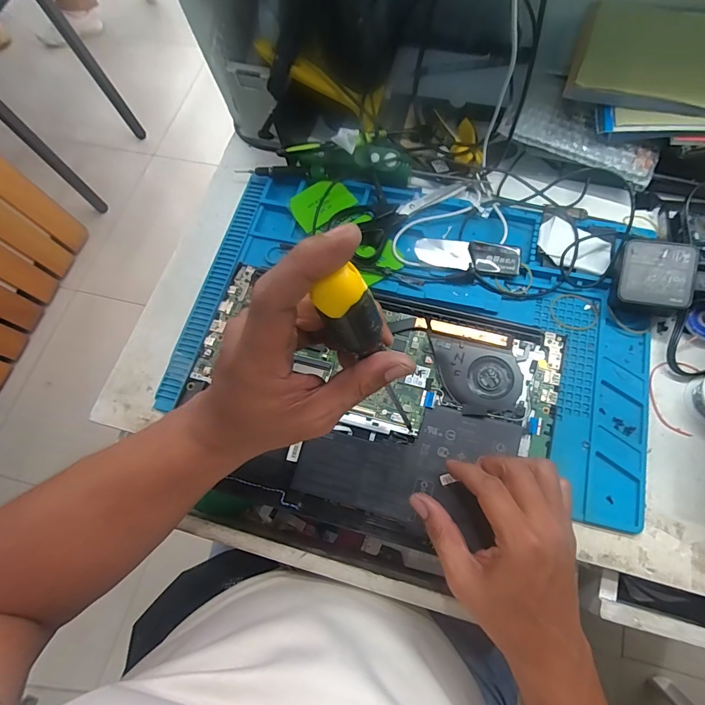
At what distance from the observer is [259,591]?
35.6 cm

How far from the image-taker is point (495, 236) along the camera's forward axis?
1.442 ft

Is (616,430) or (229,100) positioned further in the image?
(229,100)

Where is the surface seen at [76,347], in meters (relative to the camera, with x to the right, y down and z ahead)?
(-0.944, -0.007, 1.486)

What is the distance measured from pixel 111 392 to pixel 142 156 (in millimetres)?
1528

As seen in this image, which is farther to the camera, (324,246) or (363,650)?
(363,650)

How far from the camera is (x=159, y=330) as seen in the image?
450 millimetres

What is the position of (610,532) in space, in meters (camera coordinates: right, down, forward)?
(0.230, 0.161, 0.315)

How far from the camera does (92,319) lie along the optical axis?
152.0cm

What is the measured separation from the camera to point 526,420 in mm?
346

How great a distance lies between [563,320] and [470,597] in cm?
28.2

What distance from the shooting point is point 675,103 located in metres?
0.381

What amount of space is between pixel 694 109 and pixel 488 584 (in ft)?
1.612

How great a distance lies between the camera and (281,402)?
0.736 feet

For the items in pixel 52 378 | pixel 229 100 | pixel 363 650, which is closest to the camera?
pixel 363 650

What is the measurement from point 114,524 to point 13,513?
7.0cm

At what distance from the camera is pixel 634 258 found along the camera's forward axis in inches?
14.23

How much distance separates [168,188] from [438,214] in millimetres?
1481

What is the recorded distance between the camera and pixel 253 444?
25.6cm

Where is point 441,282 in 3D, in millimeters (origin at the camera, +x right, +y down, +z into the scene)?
(99, -73, 418)

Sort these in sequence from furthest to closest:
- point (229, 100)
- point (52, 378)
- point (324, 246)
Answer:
point (52, 378) → point (229, 100) → point (324, 246)

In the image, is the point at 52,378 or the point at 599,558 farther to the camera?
the point at 52,378

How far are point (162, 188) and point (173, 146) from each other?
7.29 inches
